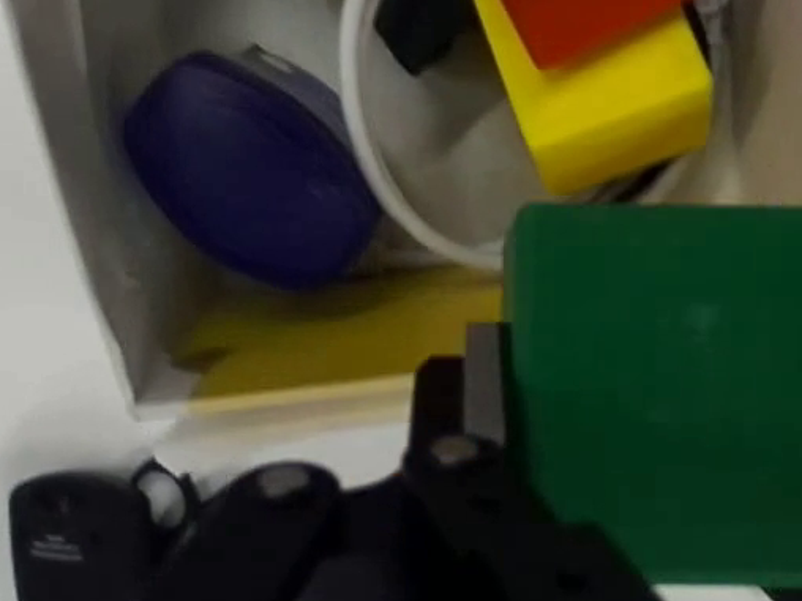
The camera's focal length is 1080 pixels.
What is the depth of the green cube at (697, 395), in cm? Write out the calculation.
Actual size ≈ 5.1 cm
Opposite edges: (697, 207), (697, 584)
Apparent size = 584 − 207 = 377 px
Depth = focal length × actual size / apparent size = 1080 × 5.1 / 377 = 14.6 cm
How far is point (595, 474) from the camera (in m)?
0.15
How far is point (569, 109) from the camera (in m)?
0.28
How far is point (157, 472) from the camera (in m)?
0.37
